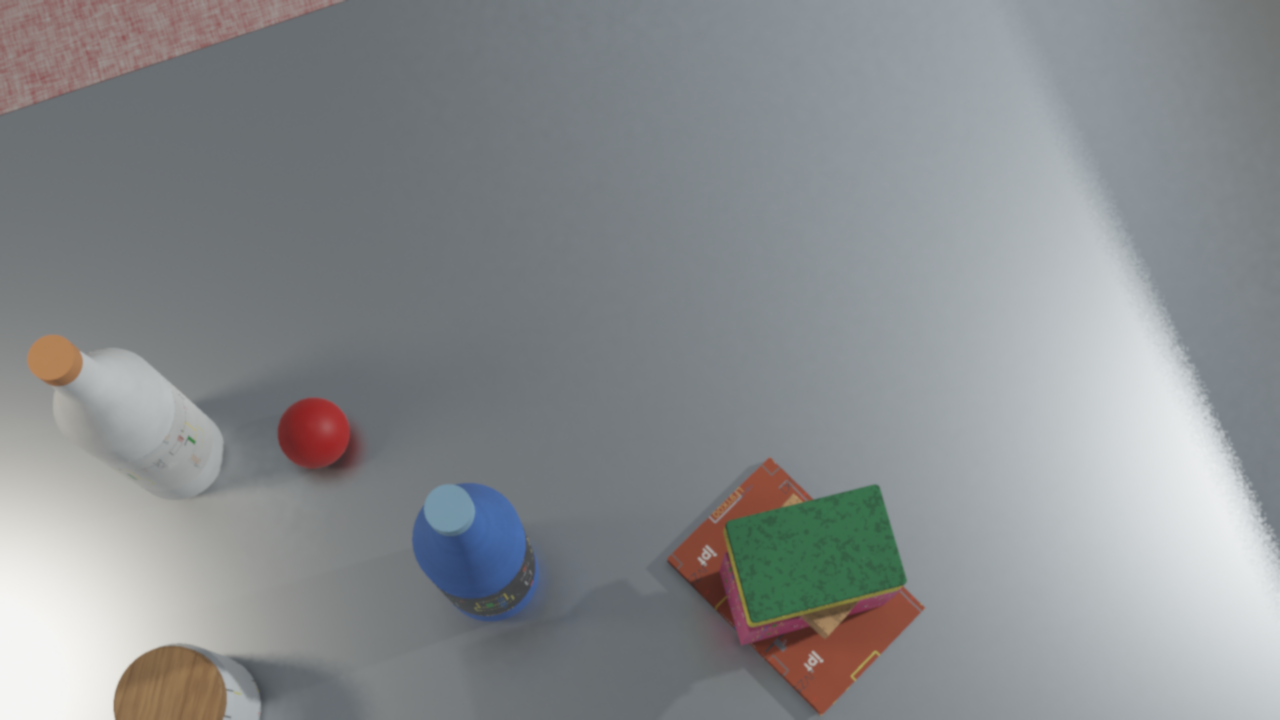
Along the optical axis, pixel (x=143, y=496) is offset behind the bottle near (x=129, y=417) by 0.6 ft.
Along the camera's viewing axis, the ball near (x=313, y=432) is 4.3 ft out.
Seen from the camera, pixel (x=85, y=457) lies at a depth of 4.5 ft.
In this image, the depth of the sponge near (x=814, y=555) is roughly 3.8 ft.
